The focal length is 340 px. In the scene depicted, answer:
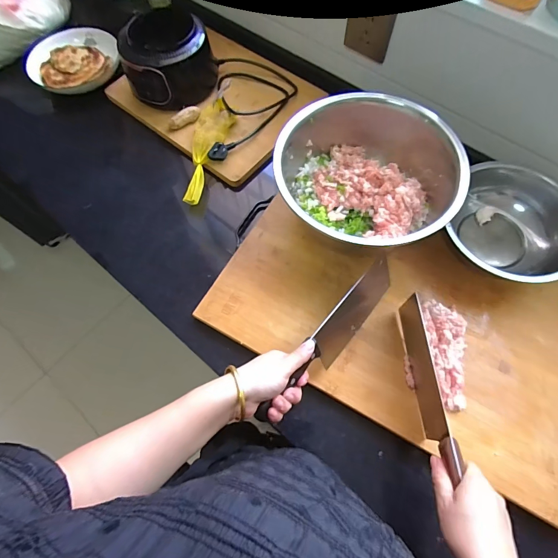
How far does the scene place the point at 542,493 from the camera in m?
0.419

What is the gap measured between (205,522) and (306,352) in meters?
0.233

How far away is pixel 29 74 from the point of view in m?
0.712

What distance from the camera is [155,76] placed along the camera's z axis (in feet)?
2.087

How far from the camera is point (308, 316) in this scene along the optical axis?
517 mm

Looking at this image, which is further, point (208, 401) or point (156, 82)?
point (156, 82)

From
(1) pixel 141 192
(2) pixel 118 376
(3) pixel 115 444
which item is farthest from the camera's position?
(2) pixel 118 376

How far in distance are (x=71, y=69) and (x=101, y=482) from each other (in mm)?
790

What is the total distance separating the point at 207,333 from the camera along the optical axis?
1.794 ft

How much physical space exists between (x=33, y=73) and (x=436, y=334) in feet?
3.049

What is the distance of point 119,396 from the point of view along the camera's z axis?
1.580m

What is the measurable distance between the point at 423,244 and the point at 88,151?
727 millimetres

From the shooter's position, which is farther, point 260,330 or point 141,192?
point 141,192

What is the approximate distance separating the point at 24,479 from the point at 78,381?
4.547ft

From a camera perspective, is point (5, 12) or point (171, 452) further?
point (5, 12)

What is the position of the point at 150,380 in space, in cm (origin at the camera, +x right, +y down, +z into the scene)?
(-63.2, 49.9, 167.0)

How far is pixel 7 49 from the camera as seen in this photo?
820 mm

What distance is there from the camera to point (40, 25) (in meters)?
0.758

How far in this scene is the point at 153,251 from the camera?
627 millimetres

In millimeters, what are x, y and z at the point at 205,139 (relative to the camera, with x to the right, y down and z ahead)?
(-138, -259, 634)

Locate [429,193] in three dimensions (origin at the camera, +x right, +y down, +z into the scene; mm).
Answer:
(249, -141, 563)

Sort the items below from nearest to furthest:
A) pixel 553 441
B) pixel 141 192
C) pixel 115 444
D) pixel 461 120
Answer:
pixel 115 444 → pixel 553 441 → pixel 461 120 → pixel 141 192

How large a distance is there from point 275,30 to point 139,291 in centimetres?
65.7
